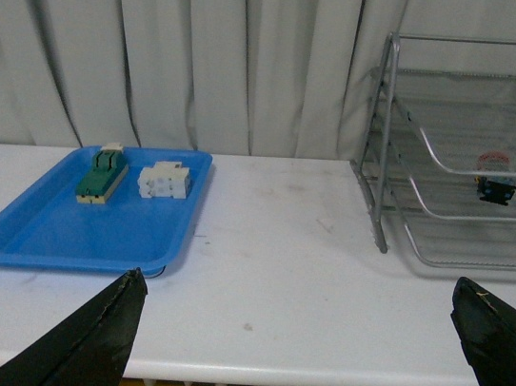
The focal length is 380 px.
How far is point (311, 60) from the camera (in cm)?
63.6
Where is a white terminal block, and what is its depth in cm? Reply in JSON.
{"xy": [164, 180], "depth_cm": 60.9}
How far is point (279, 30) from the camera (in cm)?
61.5
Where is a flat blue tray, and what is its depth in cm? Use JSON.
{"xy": [31, 236], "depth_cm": 53.0}
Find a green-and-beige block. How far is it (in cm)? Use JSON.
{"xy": [100, 174], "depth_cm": 63.9}
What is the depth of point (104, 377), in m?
0.080
